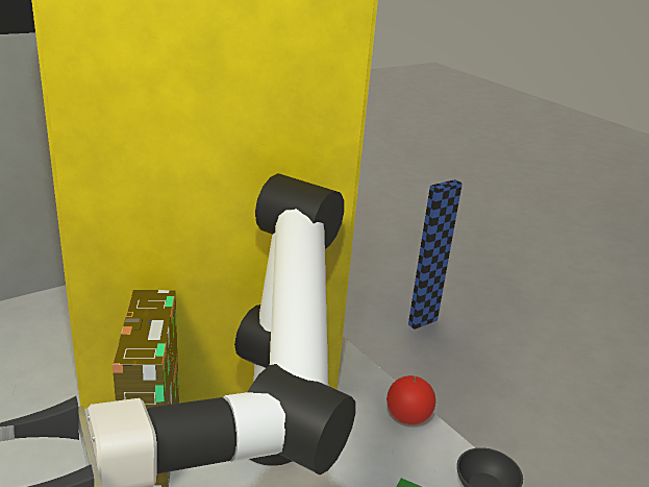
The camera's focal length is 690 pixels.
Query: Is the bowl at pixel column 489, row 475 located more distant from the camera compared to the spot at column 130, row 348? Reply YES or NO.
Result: YES
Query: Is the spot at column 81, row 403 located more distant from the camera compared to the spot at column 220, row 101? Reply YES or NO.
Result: YES
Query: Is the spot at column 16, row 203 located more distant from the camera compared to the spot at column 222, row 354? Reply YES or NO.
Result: YES
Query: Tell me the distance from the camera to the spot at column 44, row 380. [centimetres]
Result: roughly 109.1 cm
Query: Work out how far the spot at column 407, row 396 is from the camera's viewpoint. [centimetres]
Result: roughly 102.7 cm
